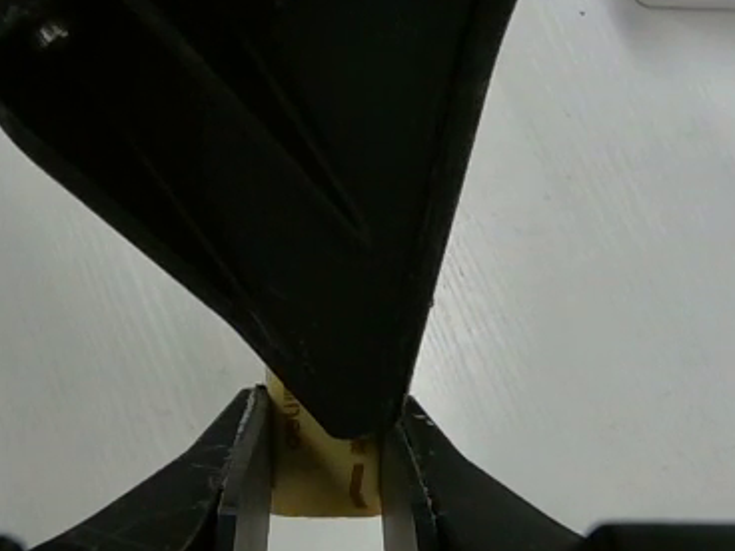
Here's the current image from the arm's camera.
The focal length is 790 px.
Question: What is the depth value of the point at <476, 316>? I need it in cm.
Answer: 33.4 centimeters

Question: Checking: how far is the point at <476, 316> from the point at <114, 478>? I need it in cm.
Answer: 15.9 centimeters

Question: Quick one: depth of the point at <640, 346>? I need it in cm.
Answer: 34.3 centimeters

